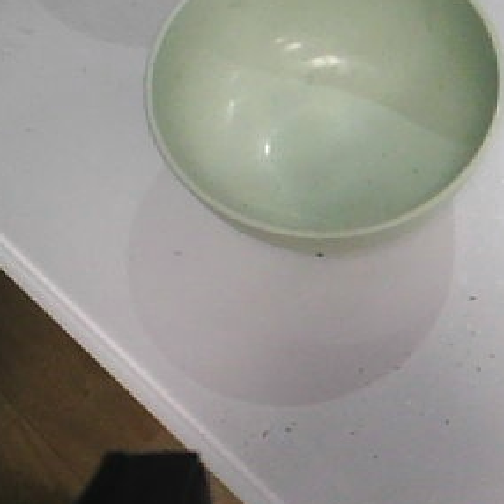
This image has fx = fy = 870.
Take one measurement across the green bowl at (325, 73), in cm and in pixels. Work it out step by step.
Physical size ≈ 12.8 cm
Edge pixels: (147, 89), (497, 89)
Size in the image = 497 − 147 = 350 px
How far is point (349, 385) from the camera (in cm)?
34.2
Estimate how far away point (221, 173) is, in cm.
35.2
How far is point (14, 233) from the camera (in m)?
0.37
